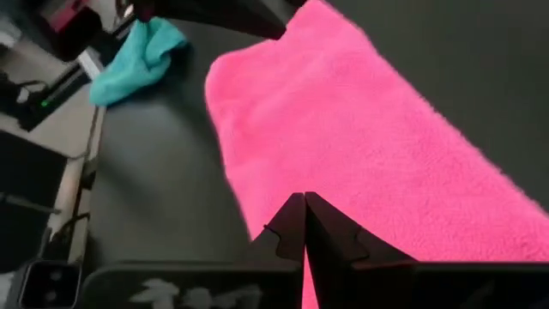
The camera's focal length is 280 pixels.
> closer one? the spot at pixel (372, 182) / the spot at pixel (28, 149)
spot at pixel (372, 182)
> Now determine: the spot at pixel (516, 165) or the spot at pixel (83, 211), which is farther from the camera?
spot at pixel (83, 211)
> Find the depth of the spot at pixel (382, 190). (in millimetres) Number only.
170
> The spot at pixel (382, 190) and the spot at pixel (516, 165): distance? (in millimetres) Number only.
69
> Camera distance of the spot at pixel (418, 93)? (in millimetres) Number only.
190
